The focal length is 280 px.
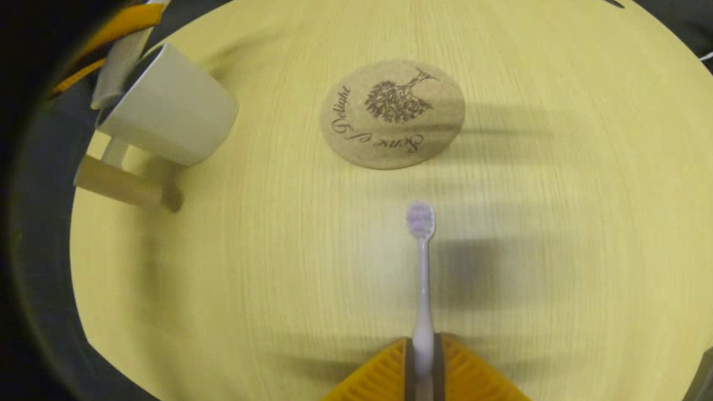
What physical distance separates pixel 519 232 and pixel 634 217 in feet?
0.29

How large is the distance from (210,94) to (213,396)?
0.26 meters

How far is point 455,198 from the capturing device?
0.15 meters

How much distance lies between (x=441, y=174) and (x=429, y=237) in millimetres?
43

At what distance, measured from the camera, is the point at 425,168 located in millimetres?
159

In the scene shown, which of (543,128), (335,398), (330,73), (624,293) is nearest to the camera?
(335,398)

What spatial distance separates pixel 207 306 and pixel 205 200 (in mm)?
87

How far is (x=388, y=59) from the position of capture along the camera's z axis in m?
0.20

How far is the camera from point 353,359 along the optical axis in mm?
135

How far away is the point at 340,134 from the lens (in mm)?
179

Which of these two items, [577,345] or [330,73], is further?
[330,73]

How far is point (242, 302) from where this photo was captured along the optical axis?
16.3cm

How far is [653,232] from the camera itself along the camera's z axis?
105mm

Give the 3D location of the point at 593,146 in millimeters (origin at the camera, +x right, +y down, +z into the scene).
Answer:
(150, -51, 136)

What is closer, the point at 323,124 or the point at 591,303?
the point at 591,303

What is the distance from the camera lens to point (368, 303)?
0.14 m

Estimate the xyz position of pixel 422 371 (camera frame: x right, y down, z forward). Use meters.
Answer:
(0.029, 0.094, 0.111)

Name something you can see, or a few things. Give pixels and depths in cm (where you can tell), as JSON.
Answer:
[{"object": "pale toothbrush", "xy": [422, 277], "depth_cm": 13.5}, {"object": "light wooden table", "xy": [601, 217], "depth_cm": 12.1}, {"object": "round cork coaster", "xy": [392, 113], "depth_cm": 17.5}, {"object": "white cup", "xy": [170, 108]}]
